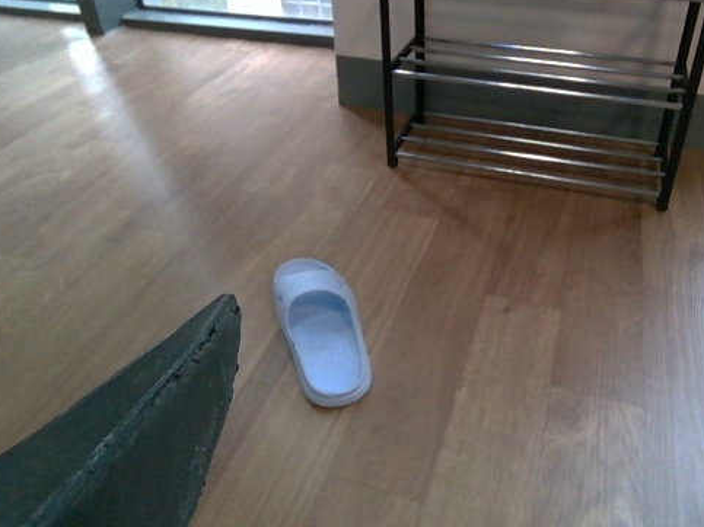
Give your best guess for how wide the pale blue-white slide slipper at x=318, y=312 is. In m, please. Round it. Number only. 0.09
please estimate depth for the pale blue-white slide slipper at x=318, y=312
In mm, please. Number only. 790
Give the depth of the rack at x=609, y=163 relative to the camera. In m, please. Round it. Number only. 1.14
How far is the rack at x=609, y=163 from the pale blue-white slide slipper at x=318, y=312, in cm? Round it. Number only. 65
